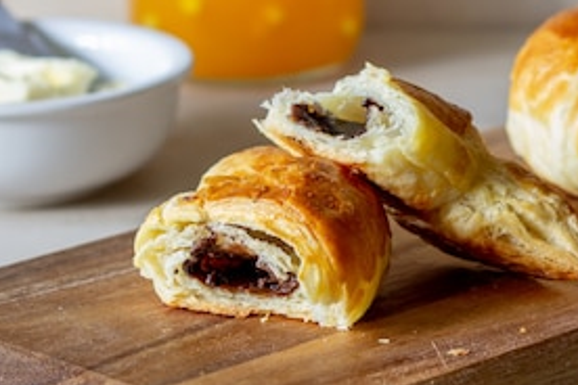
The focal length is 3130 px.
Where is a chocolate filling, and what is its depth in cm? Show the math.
Location: (235, 268)
Edges: (187, 258), (296, 287)
Span in pixels = sqrt((296 - 187)^2 + (287 - 258)^2) = 113 px
Real span ≈ 3.0 cm
Depth = focal length * real span / span in pixels = 3130 * 3.0 / 113 = 83.1 cm
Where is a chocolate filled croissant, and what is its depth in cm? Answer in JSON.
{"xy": [432, 174], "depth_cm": 85.3}
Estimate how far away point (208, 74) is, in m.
1.124
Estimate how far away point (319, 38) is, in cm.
112.5
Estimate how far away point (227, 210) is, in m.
0.832
